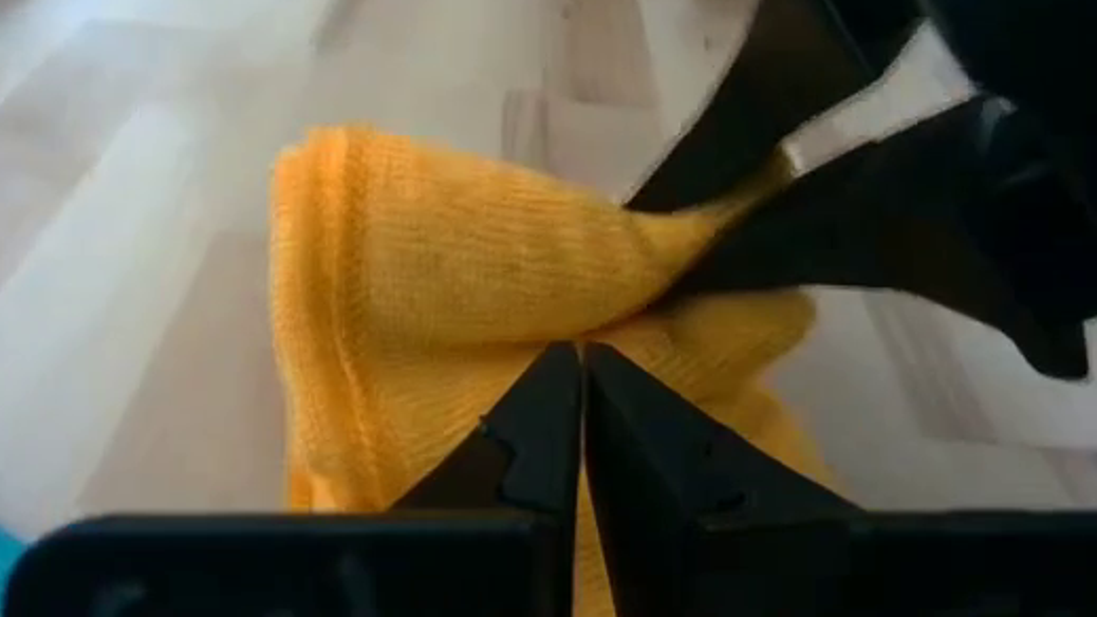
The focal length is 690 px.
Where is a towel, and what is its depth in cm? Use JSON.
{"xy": [453, 263], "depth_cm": 12.0}
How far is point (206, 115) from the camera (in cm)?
23.3
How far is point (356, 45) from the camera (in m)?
0.27
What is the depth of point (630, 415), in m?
0.08
